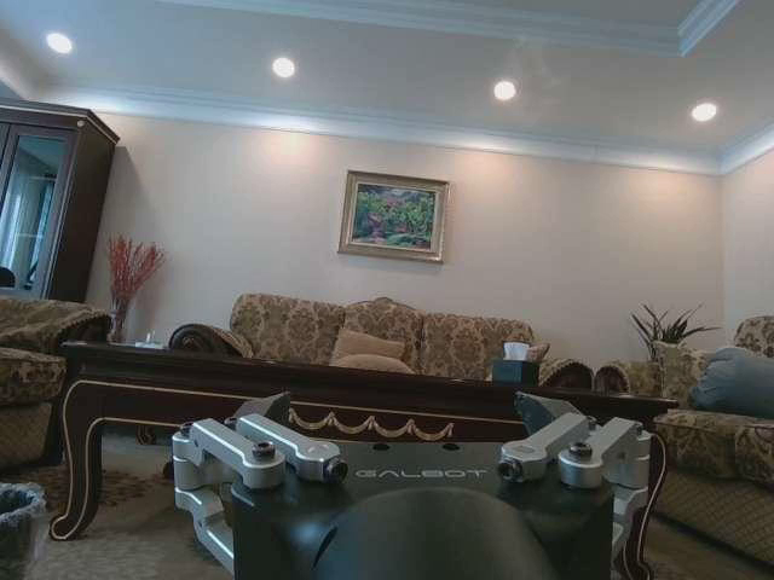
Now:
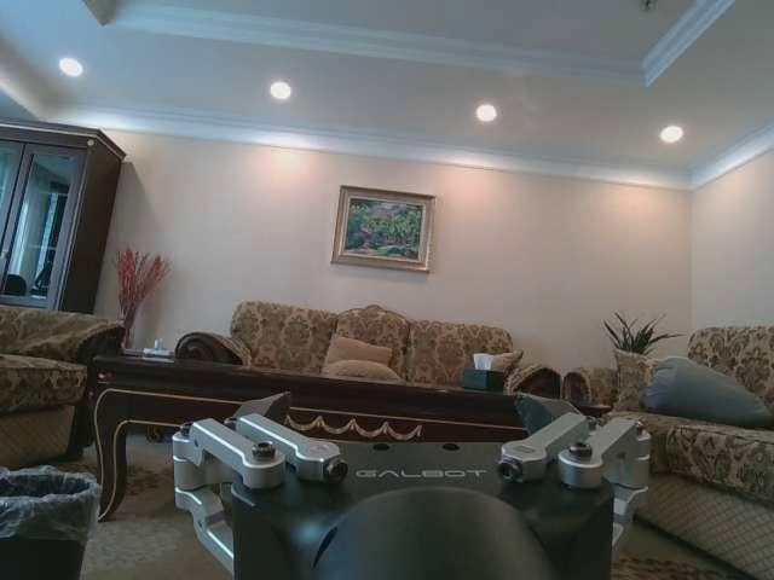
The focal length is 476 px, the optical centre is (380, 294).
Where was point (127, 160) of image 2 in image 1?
[121, 144]
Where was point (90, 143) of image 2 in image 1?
[79, 123]
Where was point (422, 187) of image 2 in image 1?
[435, 173]
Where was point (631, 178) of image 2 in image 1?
[657, 162]
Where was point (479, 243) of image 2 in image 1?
[496, 231]
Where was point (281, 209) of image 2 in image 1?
[284, 196]
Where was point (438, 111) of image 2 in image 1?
[452, 89]
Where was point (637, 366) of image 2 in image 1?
[683, 359]
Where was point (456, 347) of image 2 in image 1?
[474, 341]
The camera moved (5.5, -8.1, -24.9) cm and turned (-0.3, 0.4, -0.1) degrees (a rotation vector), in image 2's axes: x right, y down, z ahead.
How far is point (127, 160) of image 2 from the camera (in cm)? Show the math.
Match in image 1: (121, 144)
Lens distortion: small
Without the rotation = (121, 144) rotated by (0.3, -0.4, 0.1) degrees = (117, 140)
Disparity in y = 140 - 160 = -20 px
Pixels from centre = 140 - 294 = -154 px
Depth = (focal length * move down - pixels from centre * move ahead) / disparity = (476 * (-8.1) - (-154) * (-24.9)) / (-20) = (-3855.6 - 3834.6) / (-20) = -7690.2 / (-20) = 384.5 cm
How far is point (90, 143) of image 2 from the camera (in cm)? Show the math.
Match in image 1: (79, 123)
Lens distortion: small
Without the rotation = (79, 123) rotated by (0.3, -0.4, 0.1) degrees = (74, 119)
Disparity in y = 119 - 143 = -24 px
Pixels from centre = 119 - 294 = -175 px
Depth = (focal length * move down - pixels from centre * move ahead) / disparity = (476 * (-8.1) - (-175) * (-24.9)) / (-24) = (-3855.6 - 4357.5) / (-24) = -8213.1 / (-24) = 342.2 cm
